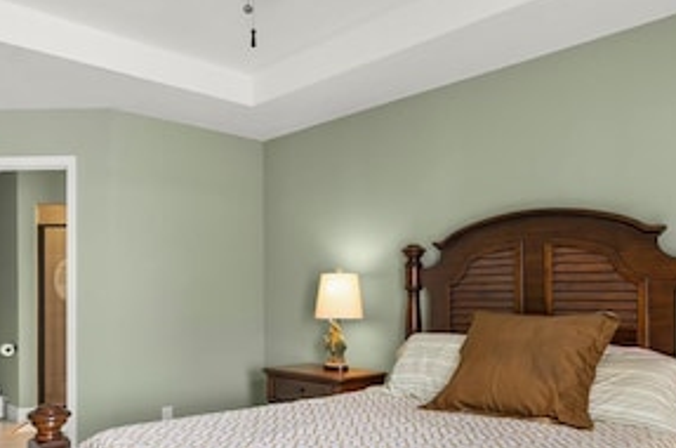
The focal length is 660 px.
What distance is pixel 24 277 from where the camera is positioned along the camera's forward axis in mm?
5828

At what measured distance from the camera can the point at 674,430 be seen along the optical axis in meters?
2.40

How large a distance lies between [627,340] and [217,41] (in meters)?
2.63

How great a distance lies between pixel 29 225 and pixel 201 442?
454cm

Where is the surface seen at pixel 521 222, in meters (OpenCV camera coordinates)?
(0.92, 0.01, 3.43)

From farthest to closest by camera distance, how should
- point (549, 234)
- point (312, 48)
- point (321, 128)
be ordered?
1. point (321, 128)
2. point (312, 48)
3. point (549, 234)

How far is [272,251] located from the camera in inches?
199

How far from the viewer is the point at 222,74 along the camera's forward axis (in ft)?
13.8

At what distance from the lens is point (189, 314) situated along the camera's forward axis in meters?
4.59

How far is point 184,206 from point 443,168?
187 cm

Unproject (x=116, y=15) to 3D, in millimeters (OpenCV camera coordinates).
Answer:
(-1137, -1042, 3411)

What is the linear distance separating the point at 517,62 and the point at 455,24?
0.60 meters

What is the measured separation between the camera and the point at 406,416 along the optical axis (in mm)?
2648

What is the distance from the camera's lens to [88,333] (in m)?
4.11

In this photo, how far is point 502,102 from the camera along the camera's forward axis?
367cm

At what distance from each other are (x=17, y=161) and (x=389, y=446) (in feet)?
11.0

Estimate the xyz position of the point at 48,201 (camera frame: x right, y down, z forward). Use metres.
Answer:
(-2.69, -0.19, 5.95)

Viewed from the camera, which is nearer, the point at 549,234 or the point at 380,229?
the point at 549,234

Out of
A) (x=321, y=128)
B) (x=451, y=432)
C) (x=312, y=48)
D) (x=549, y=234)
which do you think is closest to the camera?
(x=451, y=432)

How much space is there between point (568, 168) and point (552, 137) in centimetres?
19

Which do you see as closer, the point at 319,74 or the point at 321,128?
the point at 319,74

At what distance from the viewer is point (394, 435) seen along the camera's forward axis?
2.28 metres
